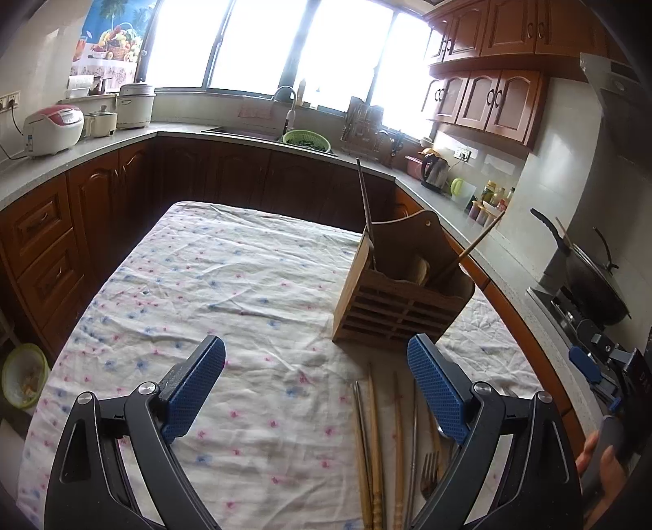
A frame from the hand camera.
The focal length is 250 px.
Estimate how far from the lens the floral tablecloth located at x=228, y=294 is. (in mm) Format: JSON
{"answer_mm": 336}
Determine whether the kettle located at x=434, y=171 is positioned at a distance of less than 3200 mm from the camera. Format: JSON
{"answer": true}
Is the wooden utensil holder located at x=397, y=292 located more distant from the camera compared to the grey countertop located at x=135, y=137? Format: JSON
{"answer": false}
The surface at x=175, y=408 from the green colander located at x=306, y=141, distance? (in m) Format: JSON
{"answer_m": 1.686}
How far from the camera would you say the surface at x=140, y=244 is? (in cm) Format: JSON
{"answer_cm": 36.5}
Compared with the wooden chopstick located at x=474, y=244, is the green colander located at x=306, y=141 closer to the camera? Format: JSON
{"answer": false}
